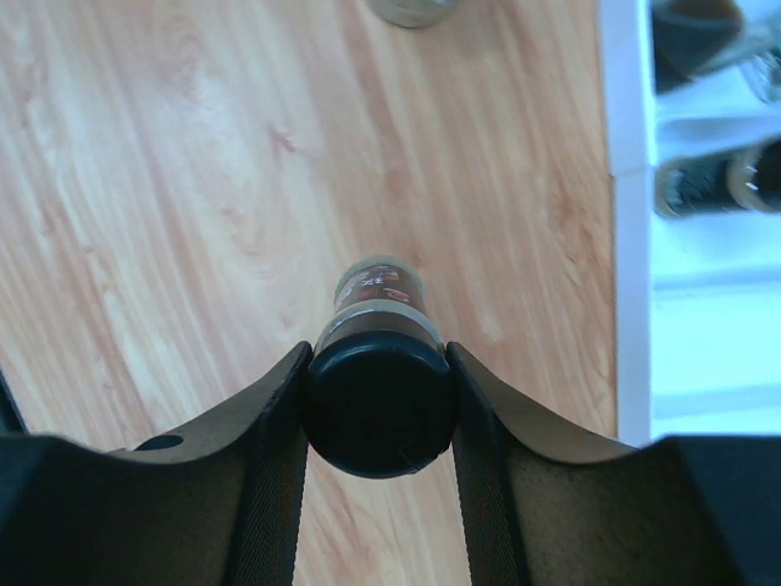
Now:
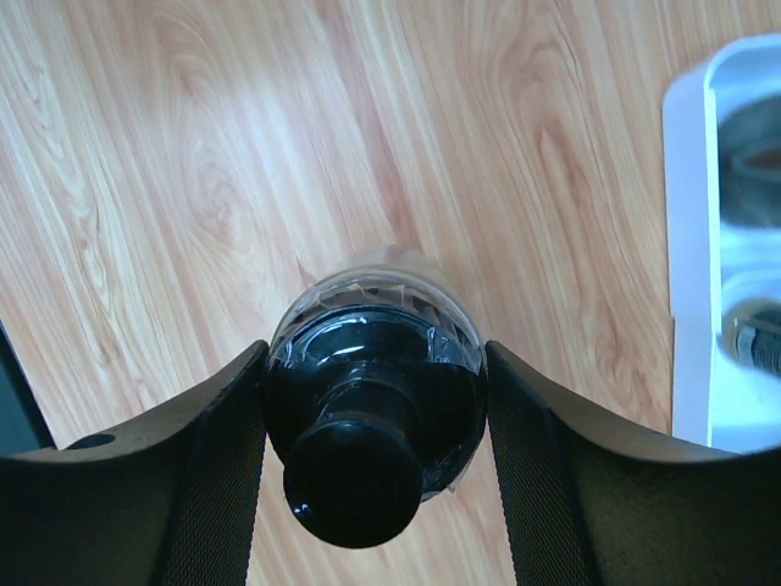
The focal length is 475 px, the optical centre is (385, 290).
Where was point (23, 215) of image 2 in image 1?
out of view
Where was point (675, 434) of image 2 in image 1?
[619, 283]
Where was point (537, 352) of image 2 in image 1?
[496, 211]
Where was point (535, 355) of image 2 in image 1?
[494, 214]
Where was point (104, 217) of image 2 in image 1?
[52, 66]
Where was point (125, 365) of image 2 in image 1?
[71, 231]
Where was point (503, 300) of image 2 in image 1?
[464, 161]
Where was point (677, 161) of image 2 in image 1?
[611, 29]
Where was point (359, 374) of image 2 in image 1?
moved
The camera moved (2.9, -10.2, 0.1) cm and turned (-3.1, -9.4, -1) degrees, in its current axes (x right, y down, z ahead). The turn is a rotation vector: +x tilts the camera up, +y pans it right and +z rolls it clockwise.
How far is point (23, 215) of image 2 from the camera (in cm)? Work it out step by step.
In image 1: out of view, so can't triangulate
Depth ≈ 29.0 cm
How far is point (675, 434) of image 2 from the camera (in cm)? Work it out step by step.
In image 1: (619, 283)
Lens distortion: small
Without the rotation = (619, 283) rotated by (3.1, 9.4, 1) degrees = (726, 260)
Shift in y = 260 − 434 = -174 px
Pixels from centre = 260 − 290 = -30 px
Depth = (focal length × move down − pixels from centre × move ahead) / shift = (475 × (-10.2) − (-30) × 0.1) / (-174) = (-4845 − (-3)) / (-174) = -4842 / (-174) = 27.8 cm
